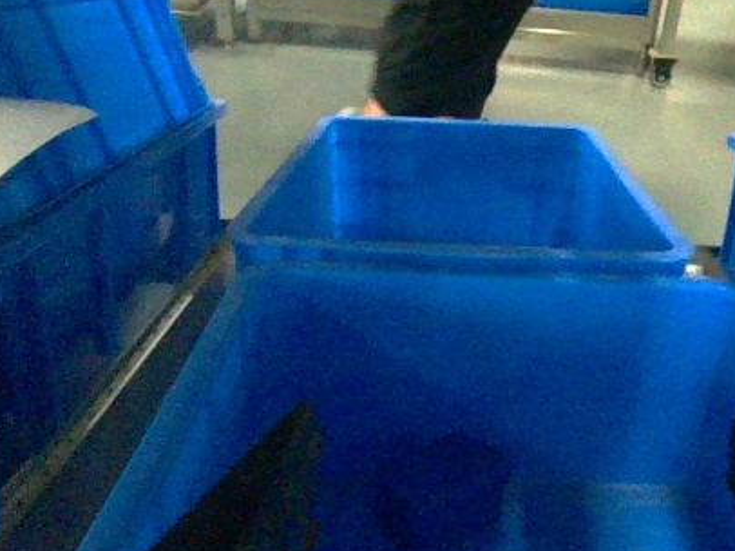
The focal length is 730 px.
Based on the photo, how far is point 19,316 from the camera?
49.8 centimetres

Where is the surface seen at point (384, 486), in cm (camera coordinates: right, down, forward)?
(1.1, 12.9, 44.8)

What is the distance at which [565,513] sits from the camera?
46.9 centimetres

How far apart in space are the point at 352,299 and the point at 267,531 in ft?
1.240

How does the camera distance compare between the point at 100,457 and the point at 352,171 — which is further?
the point at 352,171

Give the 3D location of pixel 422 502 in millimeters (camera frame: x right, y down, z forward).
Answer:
(33, 133, 426)

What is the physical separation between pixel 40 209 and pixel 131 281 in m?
0.174

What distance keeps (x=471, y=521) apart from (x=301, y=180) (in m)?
0.377

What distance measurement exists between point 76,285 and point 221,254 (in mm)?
293

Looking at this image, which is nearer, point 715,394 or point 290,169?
point 715,394

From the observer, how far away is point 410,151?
873 millimetres

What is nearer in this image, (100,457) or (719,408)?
(719,408)

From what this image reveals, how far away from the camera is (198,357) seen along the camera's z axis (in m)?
0.360

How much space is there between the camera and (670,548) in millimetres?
439

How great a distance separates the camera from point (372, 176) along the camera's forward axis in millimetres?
889

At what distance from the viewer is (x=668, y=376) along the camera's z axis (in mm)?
453

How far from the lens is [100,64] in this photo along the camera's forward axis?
64.1 centimetres

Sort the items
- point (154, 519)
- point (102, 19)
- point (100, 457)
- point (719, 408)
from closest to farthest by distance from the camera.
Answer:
point (154, 519) → point (719, 408) → point (100, 457) → point (102, 19)

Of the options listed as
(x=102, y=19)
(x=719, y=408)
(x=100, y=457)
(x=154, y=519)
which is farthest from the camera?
(x=102, y=19)

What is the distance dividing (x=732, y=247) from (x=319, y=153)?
49.7 centimetres

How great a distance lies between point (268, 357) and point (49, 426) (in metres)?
0.197

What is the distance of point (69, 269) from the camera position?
1.854ft

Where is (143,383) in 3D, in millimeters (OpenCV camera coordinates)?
(-179, 88, 622)
